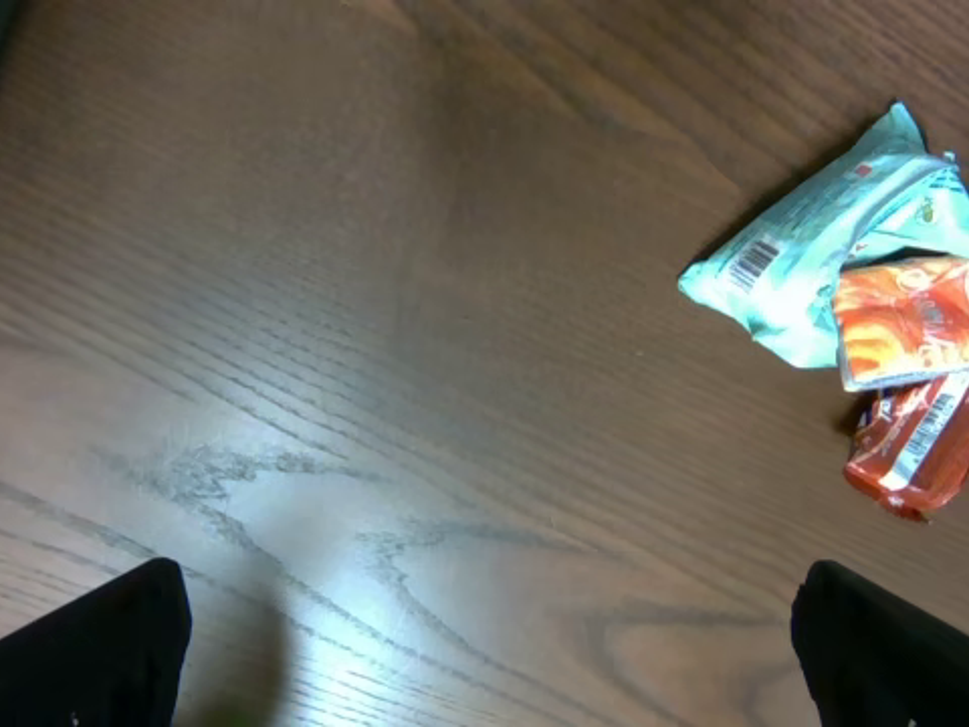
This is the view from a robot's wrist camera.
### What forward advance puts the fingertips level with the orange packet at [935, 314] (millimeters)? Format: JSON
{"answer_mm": 183}

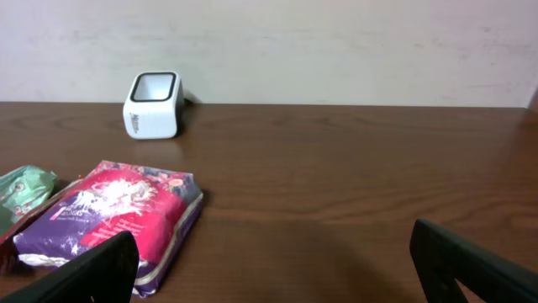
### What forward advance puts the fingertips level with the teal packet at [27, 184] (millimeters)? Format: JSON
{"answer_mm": 192}

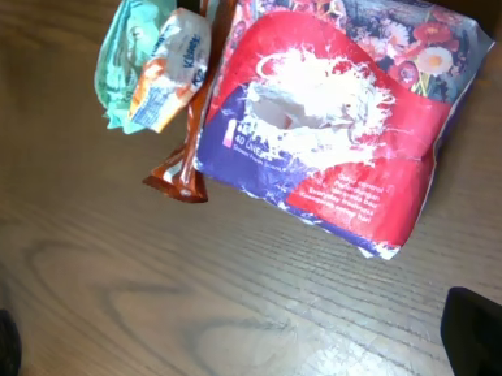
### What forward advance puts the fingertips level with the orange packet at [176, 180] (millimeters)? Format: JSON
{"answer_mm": 195}

